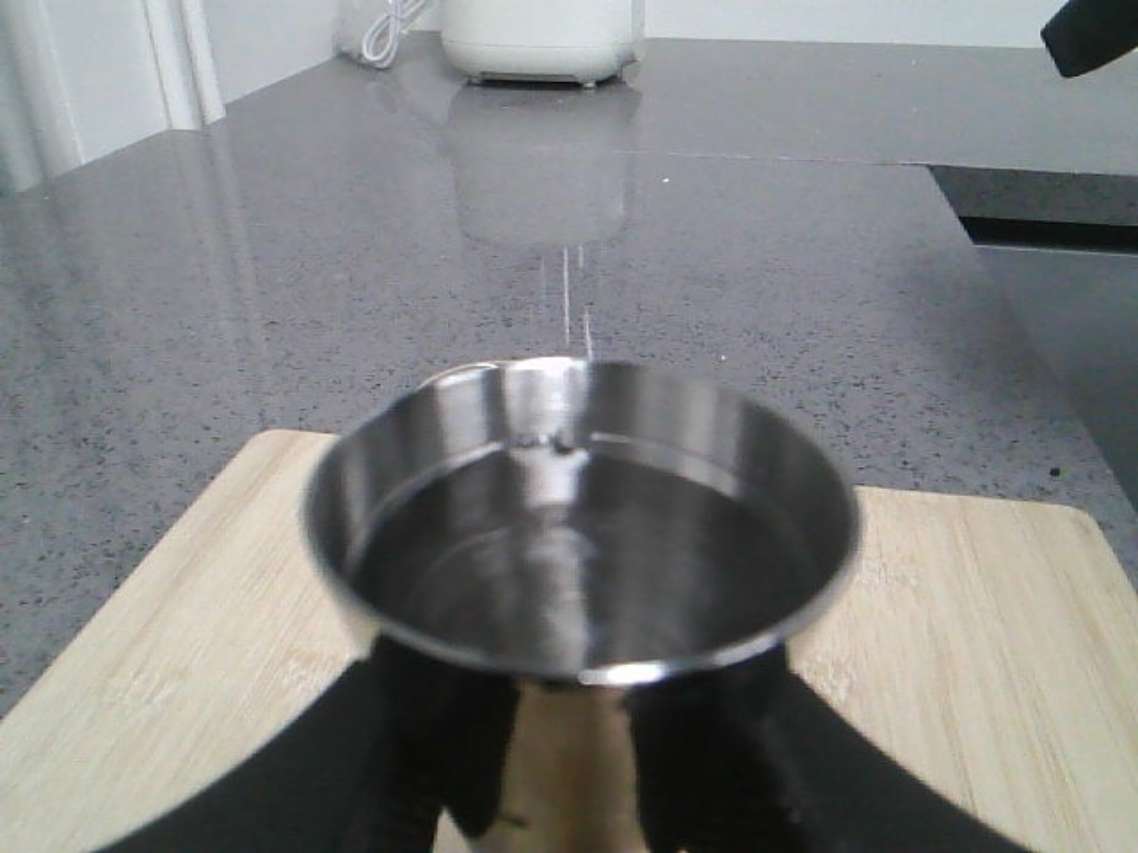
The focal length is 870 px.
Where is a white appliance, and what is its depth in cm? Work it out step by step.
Position in the image: (495, 39)
Opposite edges: (443, 43), (642, 43)
Apparent size = 642 − 443 = 199 px
Actual size ≈ 21.0 cm
Depth = focal length × actual size / apparent size = 870 × 21.0 / 199 = 91.8 cm
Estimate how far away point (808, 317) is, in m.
0.440
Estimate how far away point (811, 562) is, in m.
0.091
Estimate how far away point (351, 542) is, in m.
0.092
